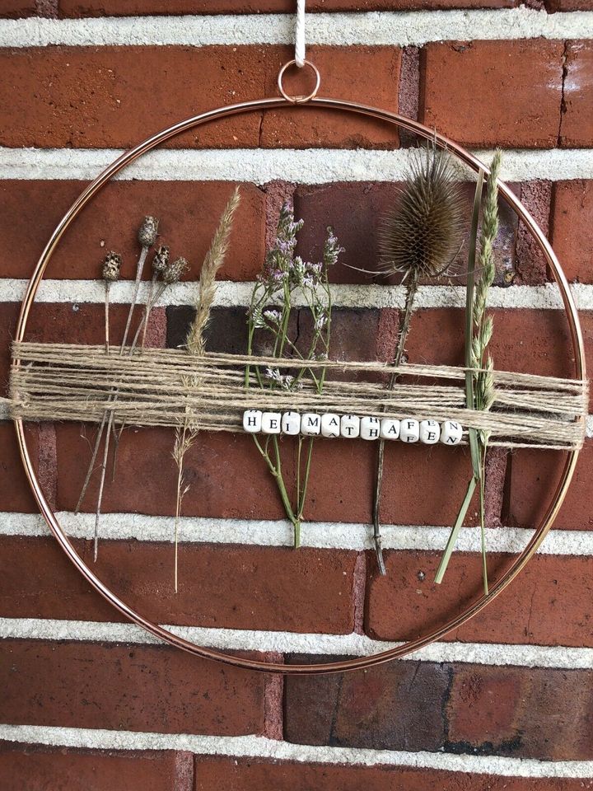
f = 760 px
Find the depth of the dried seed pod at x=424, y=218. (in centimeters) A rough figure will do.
Maybe 37 cm.

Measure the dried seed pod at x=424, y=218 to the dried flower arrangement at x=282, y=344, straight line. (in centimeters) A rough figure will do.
Looks like 10 cm.

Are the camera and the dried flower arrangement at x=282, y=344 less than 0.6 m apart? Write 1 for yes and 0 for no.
1

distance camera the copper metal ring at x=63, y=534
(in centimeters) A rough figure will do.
Approximately 42 cm.

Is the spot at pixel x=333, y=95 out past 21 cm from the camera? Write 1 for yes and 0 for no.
1

